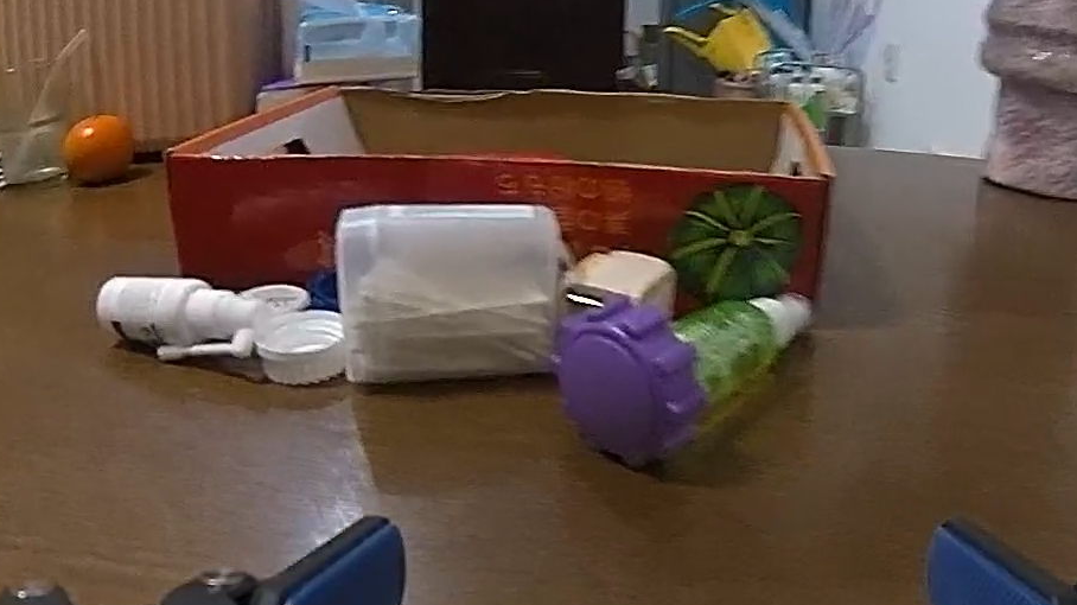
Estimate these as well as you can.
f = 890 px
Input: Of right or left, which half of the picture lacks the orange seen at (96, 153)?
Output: Right
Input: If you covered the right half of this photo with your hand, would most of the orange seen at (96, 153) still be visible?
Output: Yes
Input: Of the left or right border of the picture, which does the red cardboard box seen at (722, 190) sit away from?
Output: Left
